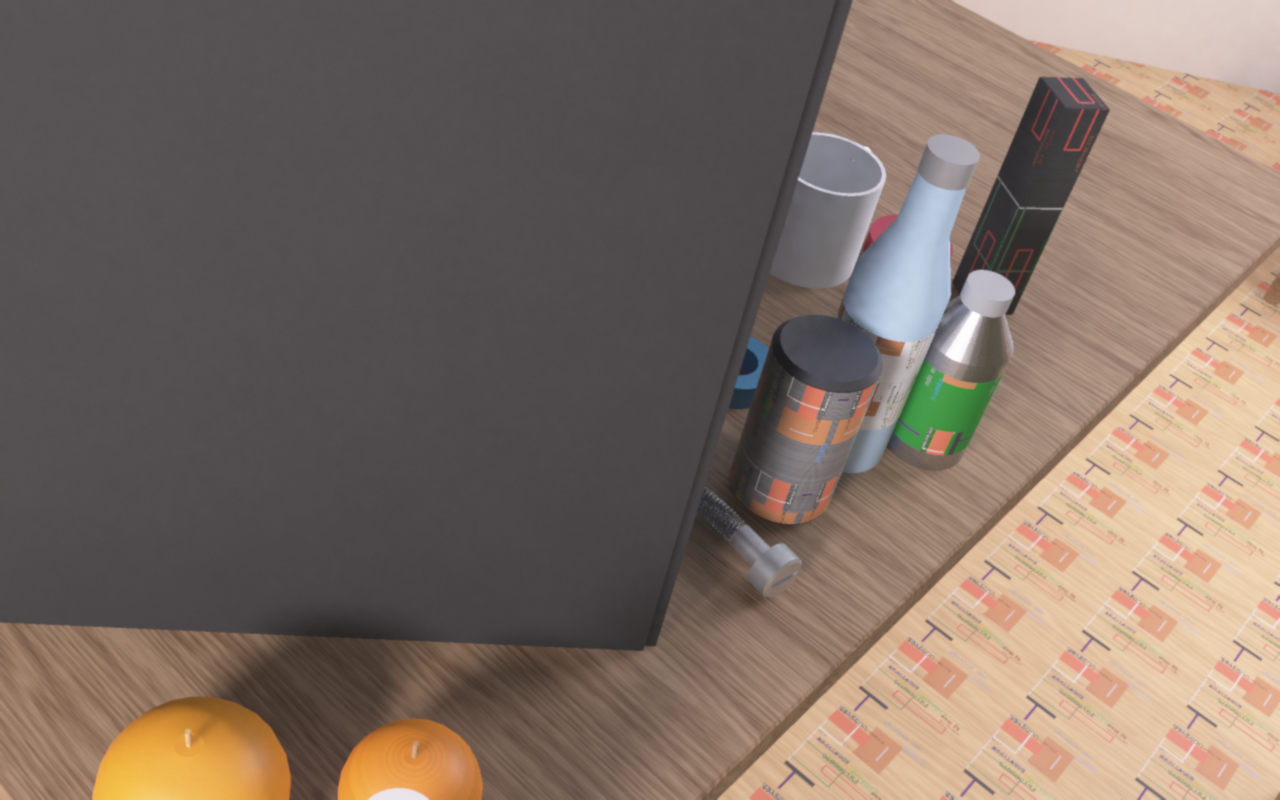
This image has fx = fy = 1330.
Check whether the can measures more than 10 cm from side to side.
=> no
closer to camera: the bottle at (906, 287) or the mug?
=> the bottle
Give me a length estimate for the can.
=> approx. 13.2 cm
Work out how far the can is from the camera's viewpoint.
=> approx. 76.2 cm
